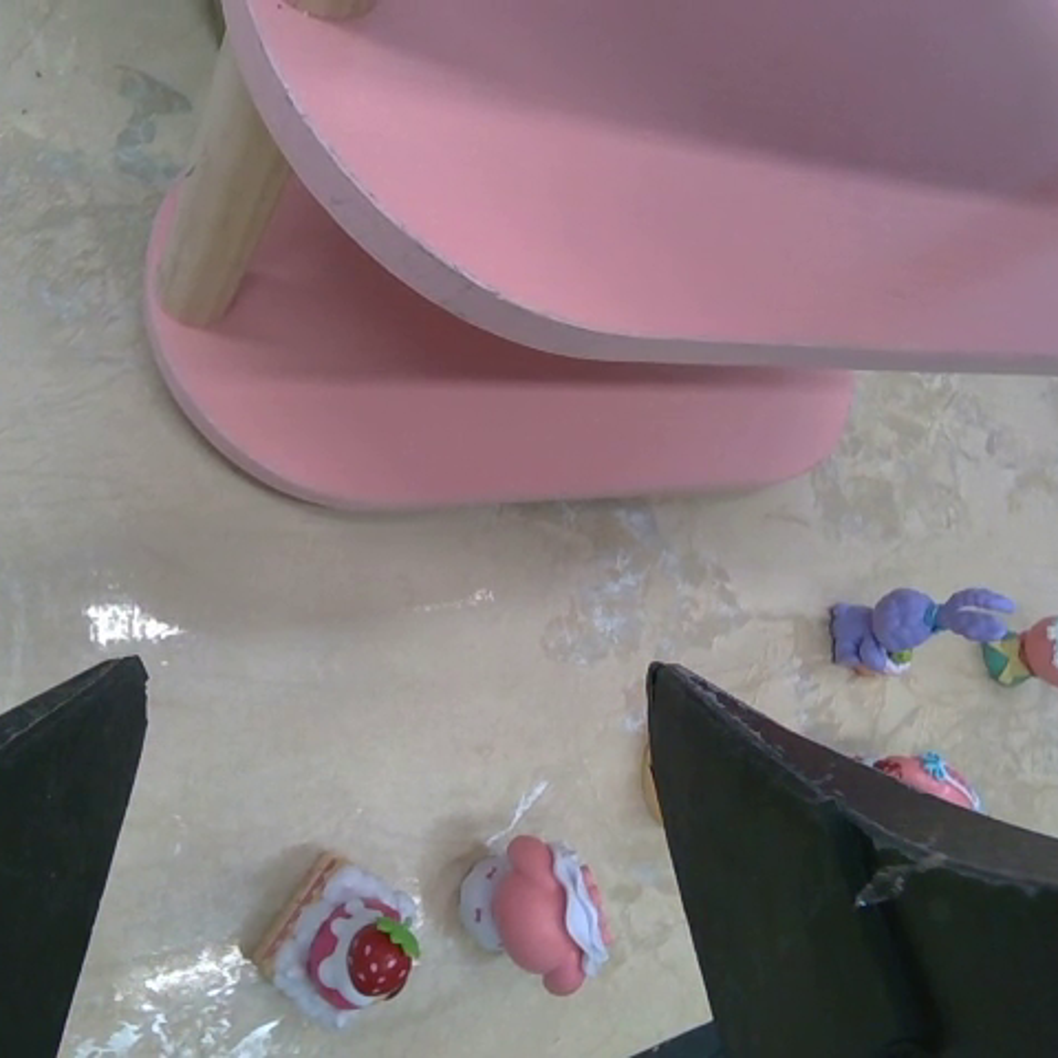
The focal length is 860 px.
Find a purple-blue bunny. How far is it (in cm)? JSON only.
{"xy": [873, 638], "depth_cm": 46.6}
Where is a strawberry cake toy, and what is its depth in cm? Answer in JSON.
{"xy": [340, 953], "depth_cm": 28.2}
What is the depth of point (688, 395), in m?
0.44
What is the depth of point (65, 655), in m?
0.32
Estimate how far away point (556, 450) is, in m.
0.40
